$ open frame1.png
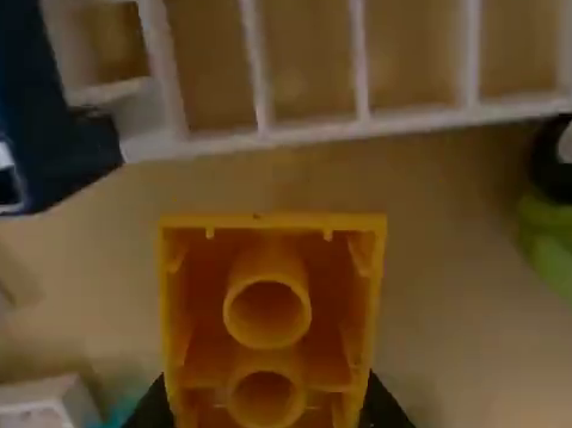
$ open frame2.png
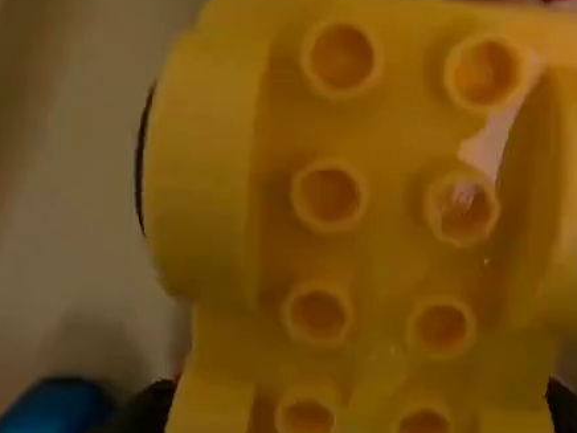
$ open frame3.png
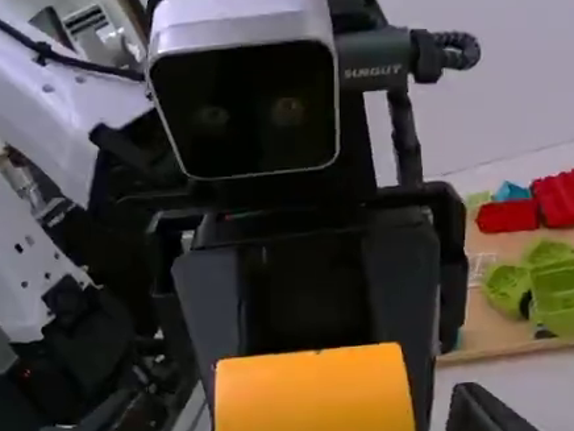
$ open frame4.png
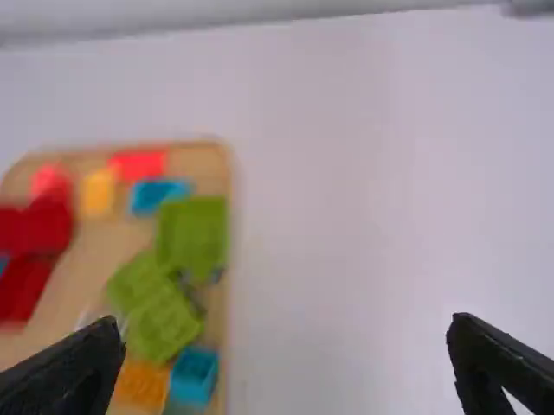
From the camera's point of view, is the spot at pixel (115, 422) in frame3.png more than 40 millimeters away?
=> yes
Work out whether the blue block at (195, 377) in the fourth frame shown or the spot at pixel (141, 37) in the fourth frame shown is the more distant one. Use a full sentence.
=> Of the blue block at (195, 377) in the fourth frame shown and the spot at pixel (141, 37) in the fourth frame shown, the one sitting further away is the spot at pixel (141, 37) in the fourth frame shown.
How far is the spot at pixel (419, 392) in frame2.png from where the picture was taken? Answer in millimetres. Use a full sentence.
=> From where the picture was taken, the spot at pixel (419, 392) in frame2.png is about 69 millimeters away.
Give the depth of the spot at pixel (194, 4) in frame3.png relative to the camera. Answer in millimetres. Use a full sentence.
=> The spot at pixel (194, 4) in frame3.png has a depth from the camera of 114 millimeters.
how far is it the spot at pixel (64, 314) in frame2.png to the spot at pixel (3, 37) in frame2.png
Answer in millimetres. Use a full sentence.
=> Measured point to point, the spot at pixel (64, 314) in frame2.png and the spot at pixel (3, 37) in frame2.png are 50 millimeters apart.
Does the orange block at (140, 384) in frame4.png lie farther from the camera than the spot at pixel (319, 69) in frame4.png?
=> no
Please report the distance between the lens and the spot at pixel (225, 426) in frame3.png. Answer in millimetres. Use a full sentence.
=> From where the picture was taken, the spot at pixel (225, 426) in frame3.png is about 82 millimeters away.
